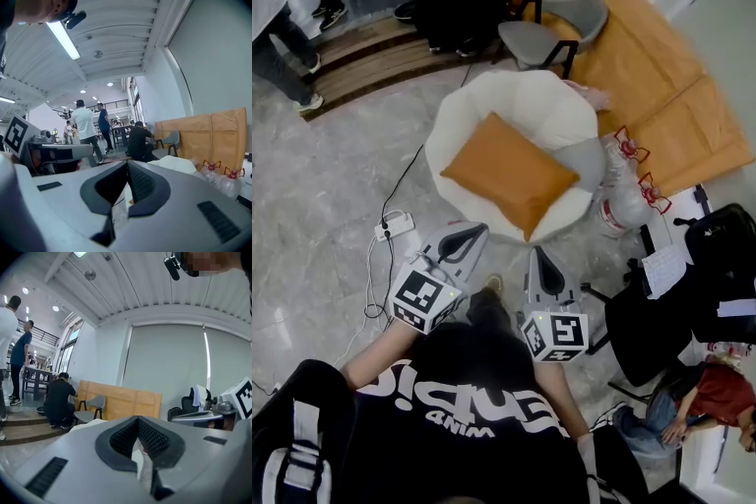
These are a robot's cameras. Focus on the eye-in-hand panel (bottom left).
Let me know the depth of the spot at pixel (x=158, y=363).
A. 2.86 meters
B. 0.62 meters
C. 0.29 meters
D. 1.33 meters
D
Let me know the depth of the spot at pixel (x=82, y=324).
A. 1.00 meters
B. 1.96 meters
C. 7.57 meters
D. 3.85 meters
D
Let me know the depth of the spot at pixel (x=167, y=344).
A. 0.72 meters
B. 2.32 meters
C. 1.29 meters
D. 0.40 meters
C
